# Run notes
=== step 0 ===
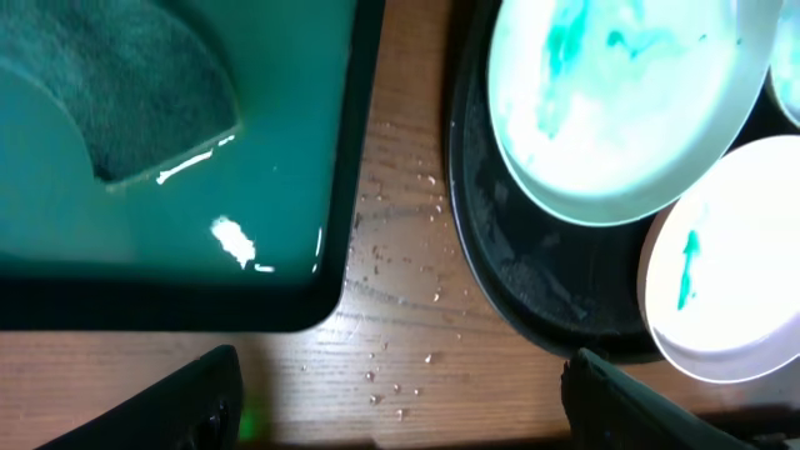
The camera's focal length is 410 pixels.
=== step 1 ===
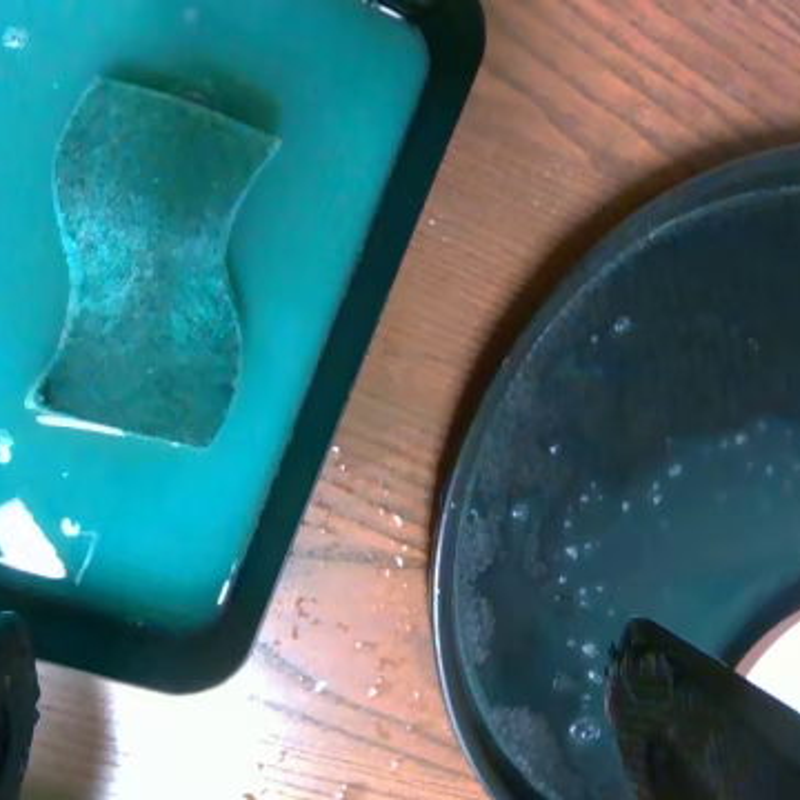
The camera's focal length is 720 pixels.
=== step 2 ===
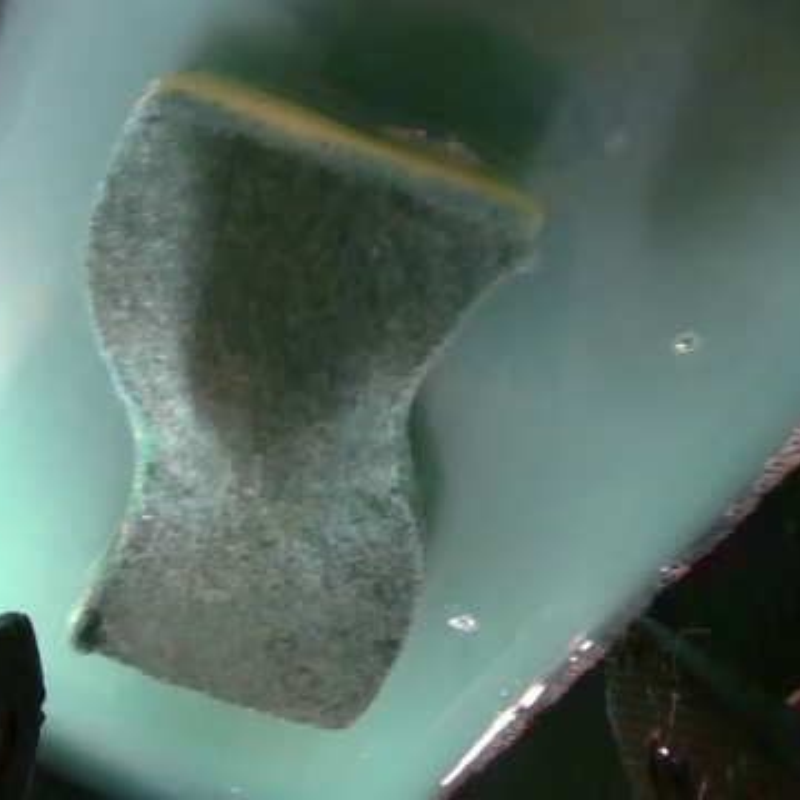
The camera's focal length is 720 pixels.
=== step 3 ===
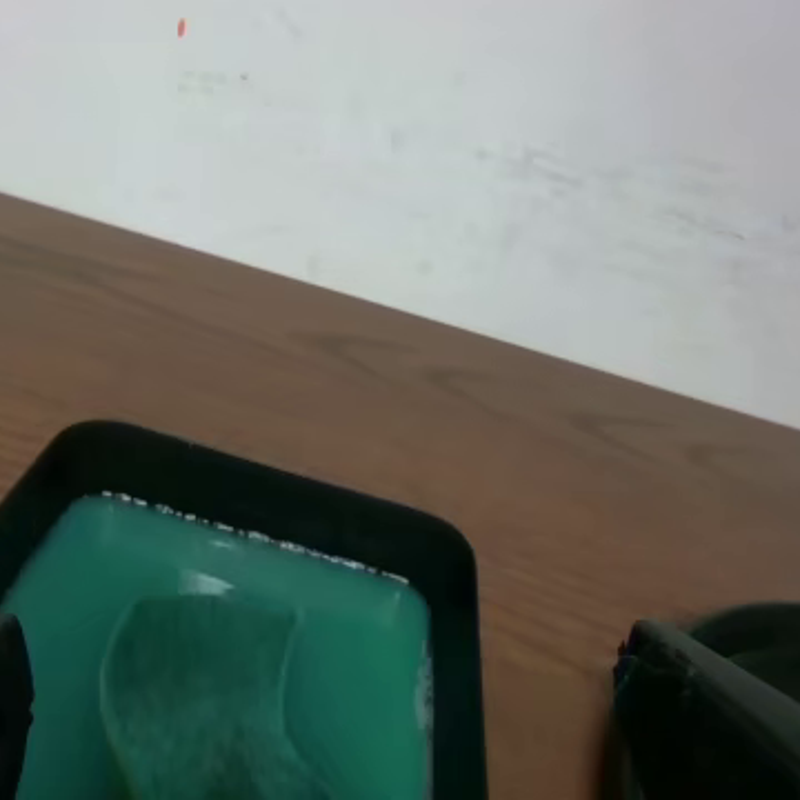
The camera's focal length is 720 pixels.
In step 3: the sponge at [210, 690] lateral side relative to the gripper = left
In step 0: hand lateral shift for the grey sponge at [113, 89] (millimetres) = 118 left
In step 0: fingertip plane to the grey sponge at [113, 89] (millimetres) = 100
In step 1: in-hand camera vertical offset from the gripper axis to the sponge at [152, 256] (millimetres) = 7 up
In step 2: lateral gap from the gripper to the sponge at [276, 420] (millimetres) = 8 left
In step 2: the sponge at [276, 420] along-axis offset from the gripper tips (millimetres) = 52
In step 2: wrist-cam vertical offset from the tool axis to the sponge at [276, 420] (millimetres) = 7 up
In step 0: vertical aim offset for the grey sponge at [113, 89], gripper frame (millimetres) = 50 up
